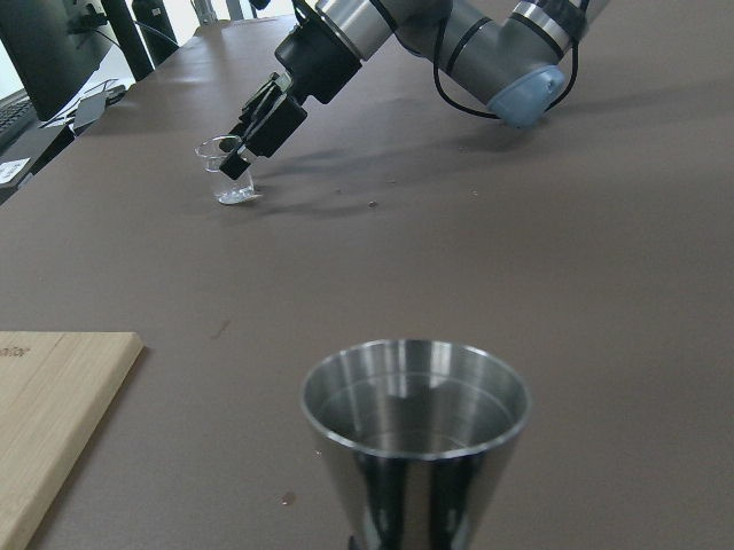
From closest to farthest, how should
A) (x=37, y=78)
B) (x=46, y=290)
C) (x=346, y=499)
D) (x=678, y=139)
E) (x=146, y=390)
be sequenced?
(x=346, y=499) → (x=146, y=390) → (x=46, y=290) → (x=678, y=139) → (x=37, y=78)

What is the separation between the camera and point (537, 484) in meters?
0.301

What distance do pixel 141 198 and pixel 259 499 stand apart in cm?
43.3

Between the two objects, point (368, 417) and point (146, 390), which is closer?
point (368, 417)

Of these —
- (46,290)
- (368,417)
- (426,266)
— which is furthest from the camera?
(46,290)

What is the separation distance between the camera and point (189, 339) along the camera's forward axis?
43.2 centimetres

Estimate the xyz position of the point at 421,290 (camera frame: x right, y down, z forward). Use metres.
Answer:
(0.044, 0.010, 0.438)

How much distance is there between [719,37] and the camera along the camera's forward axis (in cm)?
75.8

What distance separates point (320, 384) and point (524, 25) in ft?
1.774

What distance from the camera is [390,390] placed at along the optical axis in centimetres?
13.6

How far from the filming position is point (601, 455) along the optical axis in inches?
12.15

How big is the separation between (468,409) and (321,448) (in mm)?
41

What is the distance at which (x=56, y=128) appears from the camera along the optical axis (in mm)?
954

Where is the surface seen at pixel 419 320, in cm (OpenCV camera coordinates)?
(4.0, 3.3, 41.2)

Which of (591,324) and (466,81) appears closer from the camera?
(591,324)

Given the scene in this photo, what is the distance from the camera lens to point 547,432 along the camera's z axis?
0.325 m

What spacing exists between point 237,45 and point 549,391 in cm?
98.5

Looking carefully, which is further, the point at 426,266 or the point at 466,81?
the point at 466,81

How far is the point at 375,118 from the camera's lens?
0.709m

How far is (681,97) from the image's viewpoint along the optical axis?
633mm

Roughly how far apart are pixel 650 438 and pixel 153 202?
1.788 ft

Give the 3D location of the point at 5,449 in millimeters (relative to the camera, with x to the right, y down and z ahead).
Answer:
(-239, 114, 350)

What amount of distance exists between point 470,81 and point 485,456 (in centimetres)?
55.5
